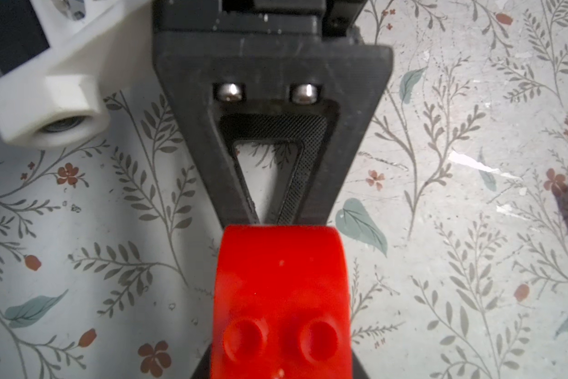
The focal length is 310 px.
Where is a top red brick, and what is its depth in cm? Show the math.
Pixel: (280, 335)
Opposite edges: (213, 341), (350, 341)
Size in the image = 350 - 213 = 137 px
True size ~ 3.1 cm
Depth = focal length * true size / size in the image = 310 * 3.1 / 137 = 7.0 cm
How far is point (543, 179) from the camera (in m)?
0.176
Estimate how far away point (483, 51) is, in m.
0.194
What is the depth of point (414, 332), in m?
0.159
